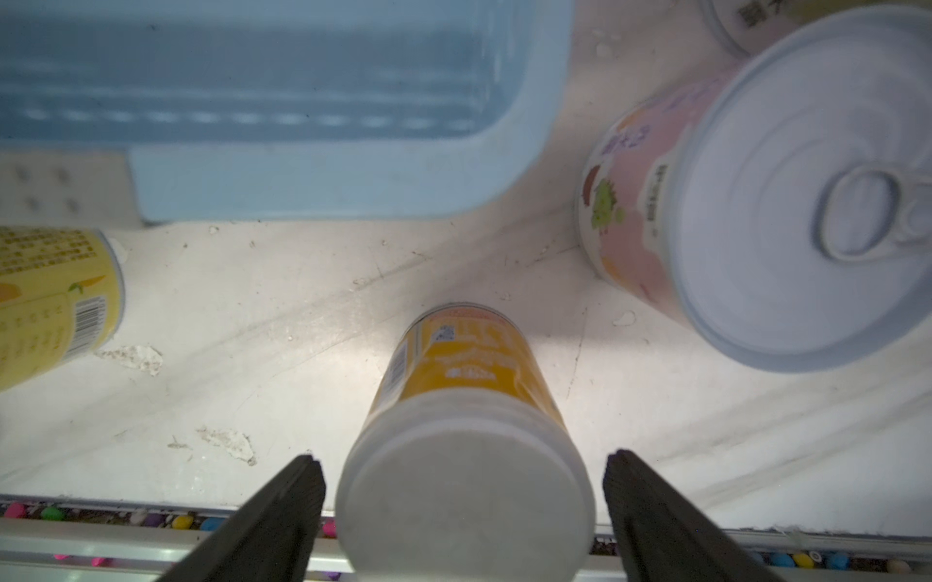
Query: How far from the camera would you say the light blue basket seen at (283, 65) is?
Result: About 12.1 cm.
Query: need to line the fingers up with the light blue basket seen at (283, 65), which way, left or right?
Result: Should be left.
Query: What is the fingertip distance to the white lid seen at (464, 492)?
Result: About 1.8 cm straight-line.
